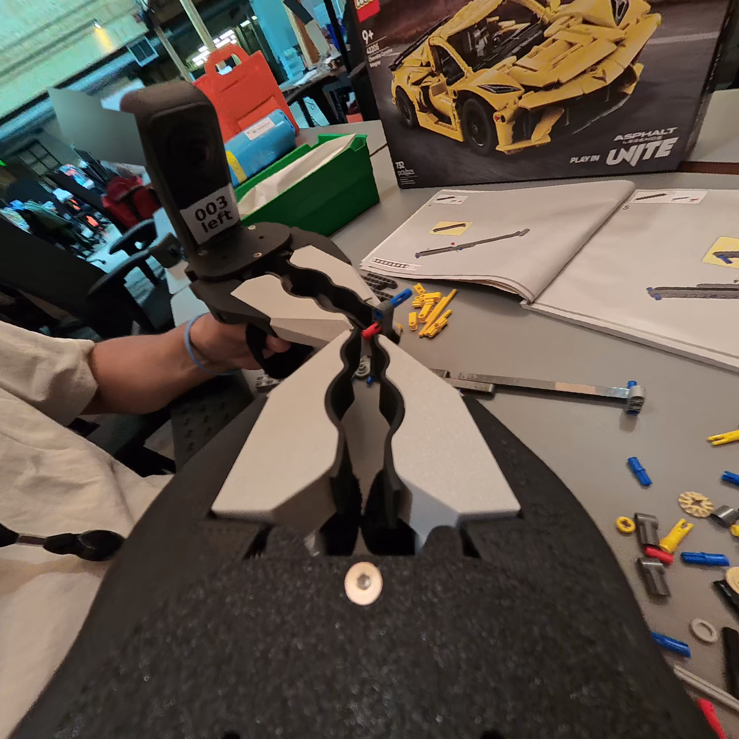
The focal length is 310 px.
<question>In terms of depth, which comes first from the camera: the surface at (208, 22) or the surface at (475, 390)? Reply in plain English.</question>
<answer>The nearer to the camera, of the surface at (208, 22) and the surface at (475, 390), is the surface at (475, 390).</answer>
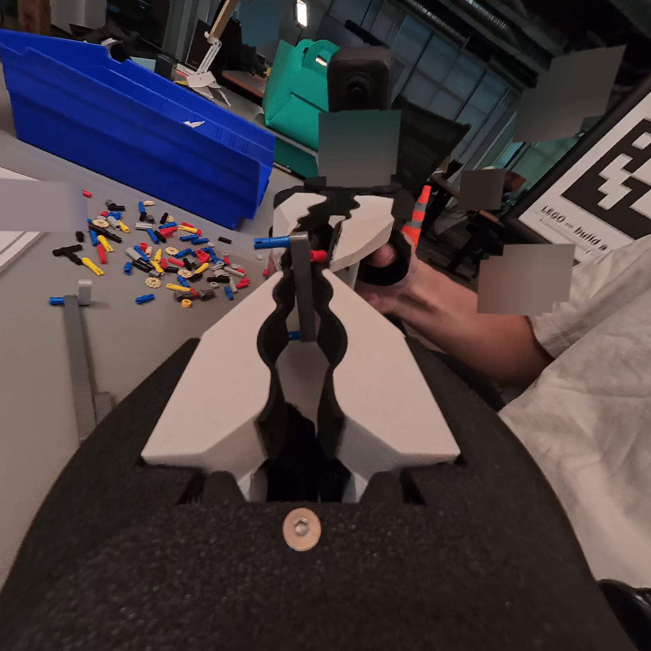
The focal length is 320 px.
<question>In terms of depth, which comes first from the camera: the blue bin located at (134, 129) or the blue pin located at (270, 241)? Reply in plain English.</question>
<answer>The nearer to the camera, of the blue bin located at (134, 129) and the blue pin located at (270, 241), is the blue pin.</answer>
